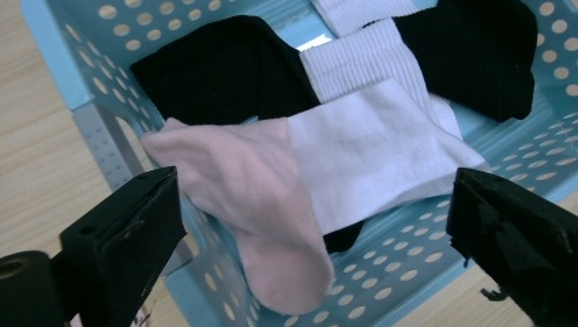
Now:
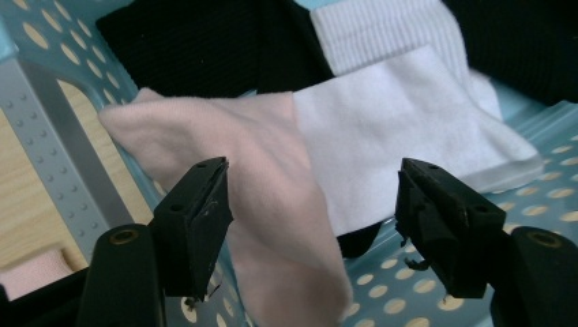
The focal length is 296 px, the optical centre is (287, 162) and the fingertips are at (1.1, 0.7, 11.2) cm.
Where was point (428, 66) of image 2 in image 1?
[393, 94]
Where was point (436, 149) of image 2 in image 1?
[405, 159]
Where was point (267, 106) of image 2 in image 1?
[267, 130]
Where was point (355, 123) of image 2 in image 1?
[337, 140]
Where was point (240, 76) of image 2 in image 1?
[244, 106]
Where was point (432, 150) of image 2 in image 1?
[402, 161]
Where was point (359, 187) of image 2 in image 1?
[343, 192]
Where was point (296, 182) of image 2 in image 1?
[288, 186]
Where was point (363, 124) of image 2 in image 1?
[344, 141]
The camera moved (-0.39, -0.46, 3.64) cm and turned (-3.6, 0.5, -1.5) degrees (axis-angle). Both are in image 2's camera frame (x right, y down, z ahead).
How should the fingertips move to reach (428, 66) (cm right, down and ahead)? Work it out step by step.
Match in image 1: (393, 94)
Lens distortion: small
Without the rotation = (393, 94) rotated by (3.6, -0.5, 1.5) degrees = (394, 77)
Disparity in x = 394 - 428 = -34 px
Pixels from centre = 394 - 287 = 107 px
Depth = (focal length * move right - pixels from centre * move ahead) / disparity = (296 * (-0.39) - 107 * 3.64) / (-34) = (-115.44 - 389.48) / (-34) = -504.92 / (-34) = 14.9 cm
Right of the camera = (x - centre x) * depth / focal length = (428 - 287) * 14.9 / 296 = 7.1 cm
Down from the camera = (y - centre y) * depth / focal length = (66 - 162) * 14.9 / 296 = -4.8 cm
Offset = (right, down, depth) - fingertips = (7.1, -4.8, 14.9) - (1.1, 0.7, 11.2) = (6.0, -5.5, 3.7) cm
Would the fingertips close on that exact spot? no
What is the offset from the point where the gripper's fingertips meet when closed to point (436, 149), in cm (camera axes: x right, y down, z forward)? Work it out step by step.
Match in image 1: (405, 159)
Lens distortion: small
Without the rotation = (405, 159) rotated by (3.6, -0.5, 1.5) degrees = (403, 143)
Disparity in x = 403 - 436 = -33 px
Pixels from centre = 403 - 287 = 116 px
Depth = (focal length * move right - pixels from centre * move ahead) / disparity = (296 * (-0.39) - 116 * 3.64) / (-33) = (-115.44 - 422.24) / (-33) = -537.68 / (-33) = 16.3 cm
Right of the camera = (x - centre x) * depth / focal length = (436 - 287) * 16.3 / 296 = 8.2 cm
Down from the camera = (y - centre y) * depth / focal length = (149 - 162) * 16.3 / 296 = -0.7 cm
Offset = (right, down, depth) - fingertips = (8.2, -0.7, 16.3) - (1.1, 0.7, 11.2) = (7.1, -1.4, 5.1) cm
Would the fingertips close on that exact spot? no
